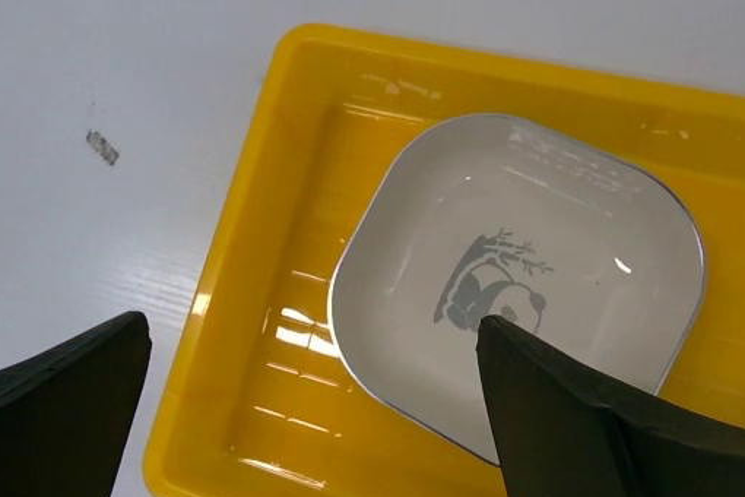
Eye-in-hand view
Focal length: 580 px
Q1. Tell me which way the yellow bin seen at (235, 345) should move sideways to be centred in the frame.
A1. Right.

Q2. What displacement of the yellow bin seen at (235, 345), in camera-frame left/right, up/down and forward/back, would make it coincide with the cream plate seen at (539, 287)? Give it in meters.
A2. Right by 0.156 meters, then up by 0.032 meters, then back by 0.016 meters.

